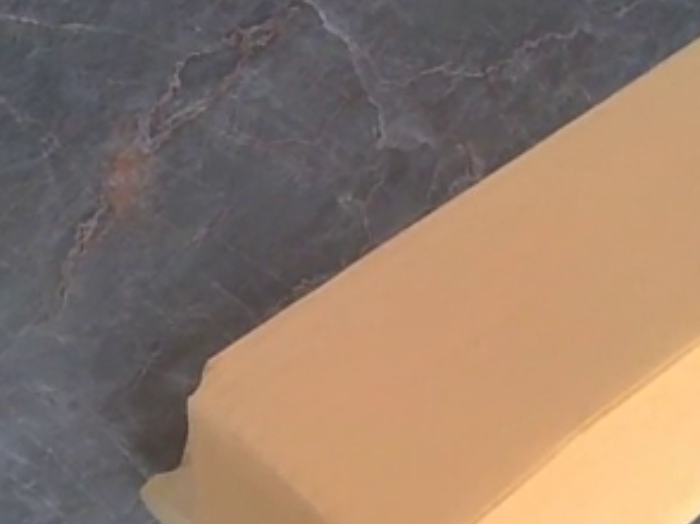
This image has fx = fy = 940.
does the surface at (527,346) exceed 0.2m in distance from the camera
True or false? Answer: false
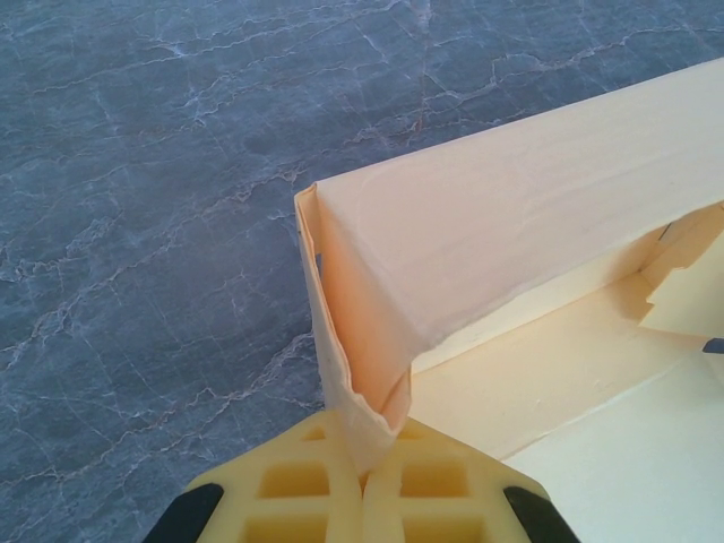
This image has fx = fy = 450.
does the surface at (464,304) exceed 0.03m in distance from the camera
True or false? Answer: true
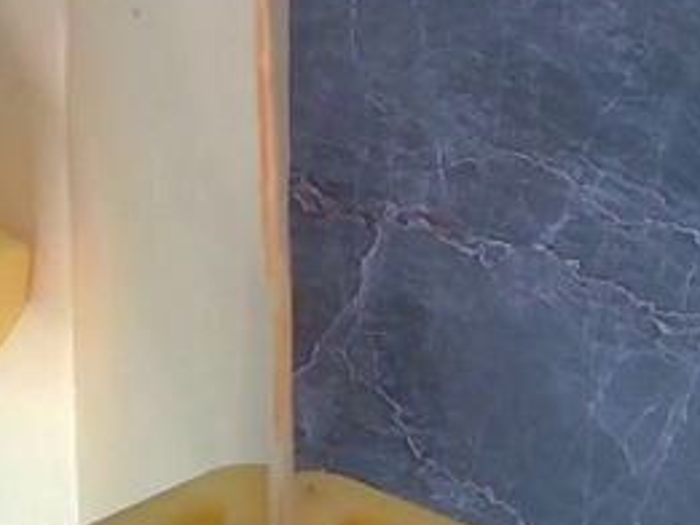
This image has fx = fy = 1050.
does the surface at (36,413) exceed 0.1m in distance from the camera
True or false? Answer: true
